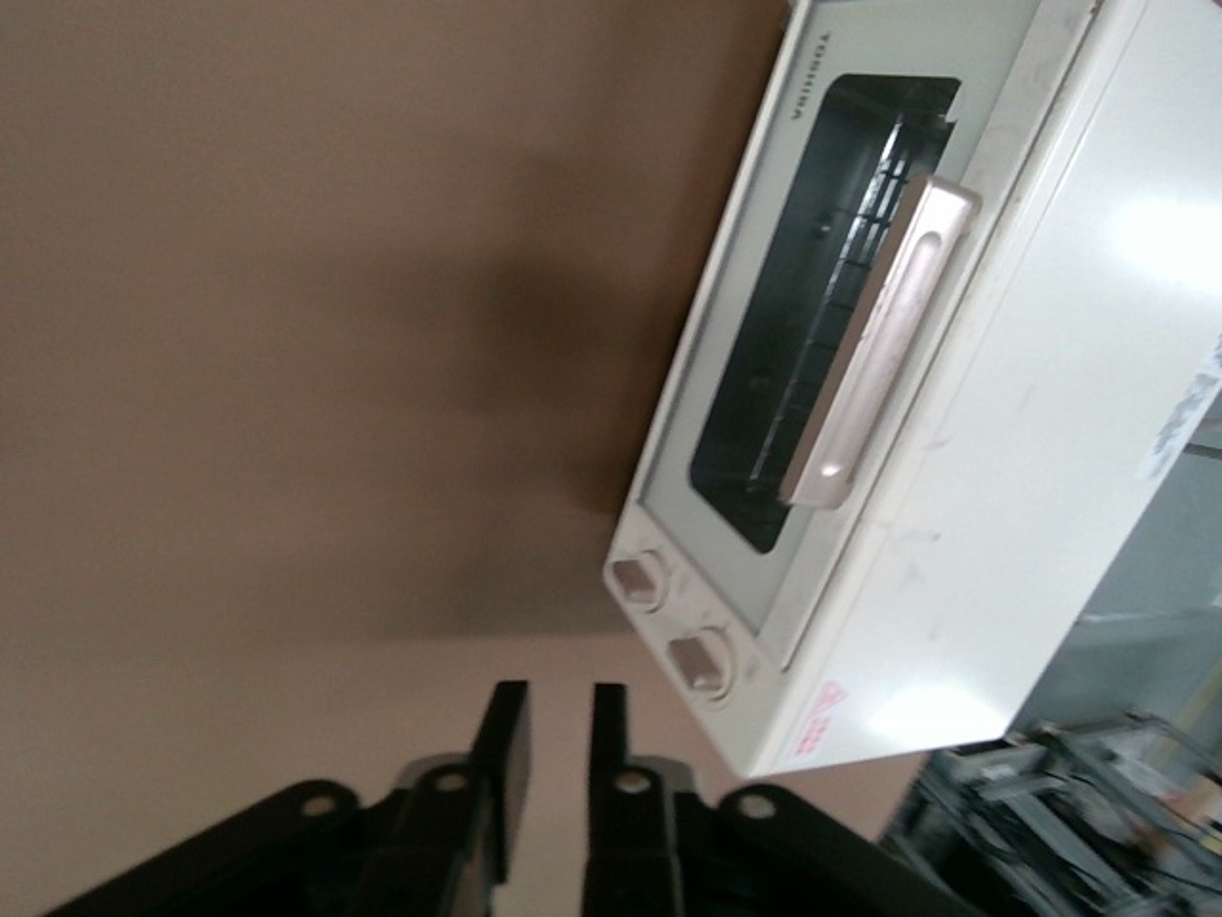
* **the long silver bar handle aperture needed:** 0.025 metres
* **object length the long silver bar handle:** 0.133 metres
* **the long silver bar handle distance to camera:** 0.265 metres
